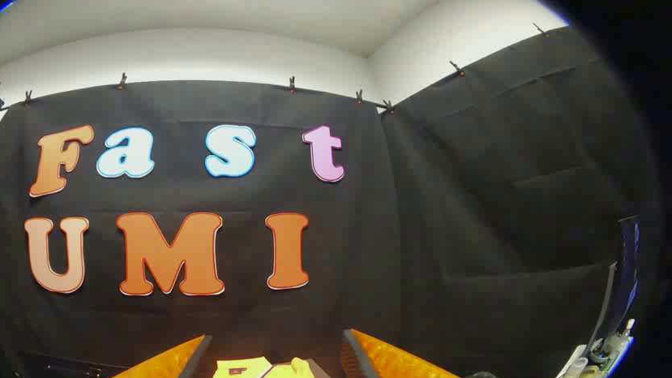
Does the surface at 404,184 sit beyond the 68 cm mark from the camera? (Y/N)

Y.

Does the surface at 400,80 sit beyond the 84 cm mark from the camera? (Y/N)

Y.

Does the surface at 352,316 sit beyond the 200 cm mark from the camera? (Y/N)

N.

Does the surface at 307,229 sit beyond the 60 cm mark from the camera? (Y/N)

Y.

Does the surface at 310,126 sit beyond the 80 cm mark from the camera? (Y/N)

Y.

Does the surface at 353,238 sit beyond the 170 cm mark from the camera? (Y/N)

N.

